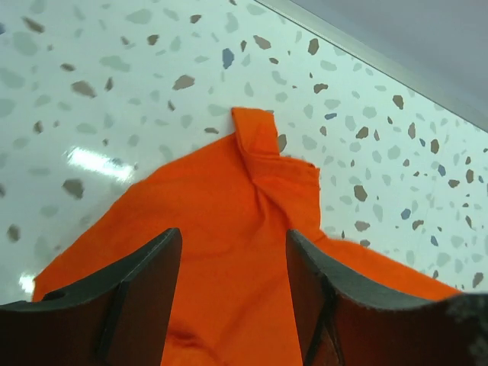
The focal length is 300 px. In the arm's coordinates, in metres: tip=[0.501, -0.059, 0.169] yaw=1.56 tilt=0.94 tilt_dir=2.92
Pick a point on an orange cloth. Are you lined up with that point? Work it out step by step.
Orange cloth: pixel (232, 194)
Where the gripper would land if lowered vertically: (196, 220)
Gap right in the picture ≈ 0.035 m
Gap up in the picture ≈ 0.025 m
Picture right, in the arm's axes = (cos(yaw), sin(yaw)) = (cos(1.56), sin(1.56)) = (0.011, 1.000)
Picture up, in the arm's axes = (-sin(yaw), cos(yaw)) = (-1.000, 0.011)
Move = gap right · picture right + gap up · picture up = 0.035 · (0.011, 1.000) + 0.025 · (-1.000, 0.011) = (-0.025, 0.035) m
Goal = tip + move = (0.501, -0.059) + (-0.025, 0.035) = (0.476, -0.024) m
Length of the move = √((-0.025)² + 0.035²) = 0.043 m
Lined up (within 0.02 m)? 0.043 ≥ 0.02, so no
